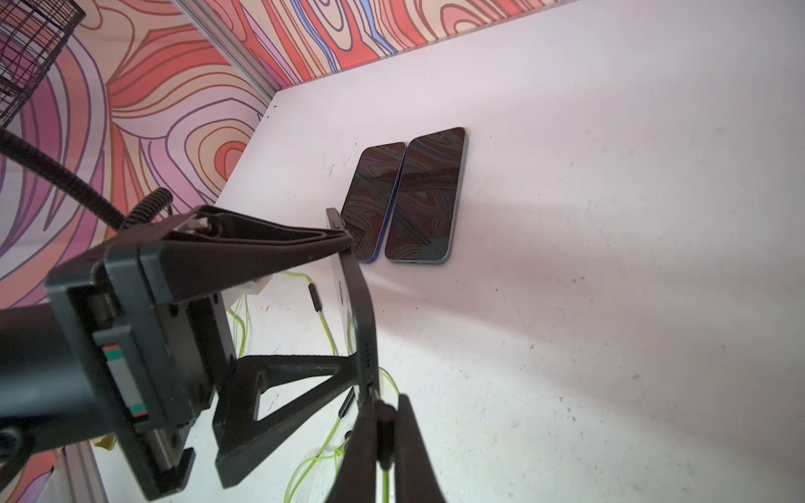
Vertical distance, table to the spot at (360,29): 3.6 centimeters
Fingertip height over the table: 14.0 centimeters
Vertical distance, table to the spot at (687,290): 0.0 centimeters
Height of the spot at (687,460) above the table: 0.0 centimeters
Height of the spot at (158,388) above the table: 17.2 centimeters
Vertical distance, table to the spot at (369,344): 13.9 centimeters
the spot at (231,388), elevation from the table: 12.4 centimeters
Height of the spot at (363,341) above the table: 14.1 centimeters
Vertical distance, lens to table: 23.5 centimeters
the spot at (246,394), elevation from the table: 12.0 centimeters
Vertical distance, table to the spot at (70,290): 20.9 centimeters
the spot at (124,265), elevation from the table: 20.3 centimeters
